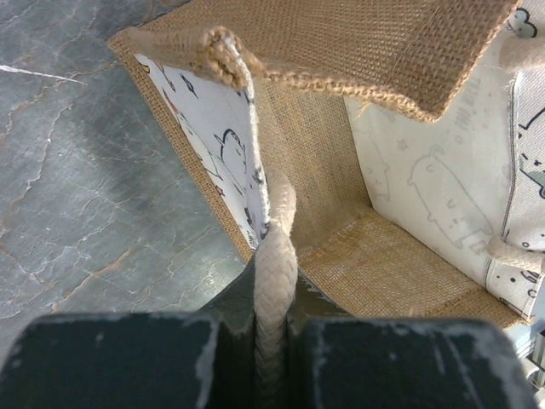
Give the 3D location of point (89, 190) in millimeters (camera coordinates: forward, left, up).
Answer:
(213, 121, 9)

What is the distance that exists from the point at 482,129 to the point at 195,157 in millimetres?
163

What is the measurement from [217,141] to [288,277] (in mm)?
69

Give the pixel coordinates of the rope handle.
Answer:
(278, 273)

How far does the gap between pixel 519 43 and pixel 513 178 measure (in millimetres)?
69

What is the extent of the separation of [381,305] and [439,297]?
3.8cm

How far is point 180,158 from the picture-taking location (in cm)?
22.7

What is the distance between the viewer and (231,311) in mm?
75

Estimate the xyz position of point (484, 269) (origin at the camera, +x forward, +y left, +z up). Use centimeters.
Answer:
(21.2, -13.3, -4.2)

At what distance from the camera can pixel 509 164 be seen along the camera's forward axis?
169mm

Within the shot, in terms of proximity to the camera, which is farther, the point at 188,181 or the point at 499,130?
the point at 188,181

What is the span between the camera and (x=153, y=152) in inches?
8.60

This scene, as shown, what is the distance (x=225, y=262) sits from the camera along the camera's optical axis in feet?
0.930

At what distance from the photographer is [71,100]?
187 millimetres

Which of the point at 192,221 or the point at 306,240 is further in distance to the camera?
the point at 306,240

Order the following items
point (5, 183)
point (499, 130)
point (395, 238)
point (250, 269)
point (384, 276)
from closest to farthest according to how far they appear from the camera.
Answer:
point (250, 269) → point (499, 130) → point (5, 183) → point (384, 276) → point (395, 238)

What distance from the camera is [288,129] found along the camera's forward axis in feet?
0.784

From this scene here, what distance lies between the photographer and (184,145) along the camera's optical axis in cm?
20.7
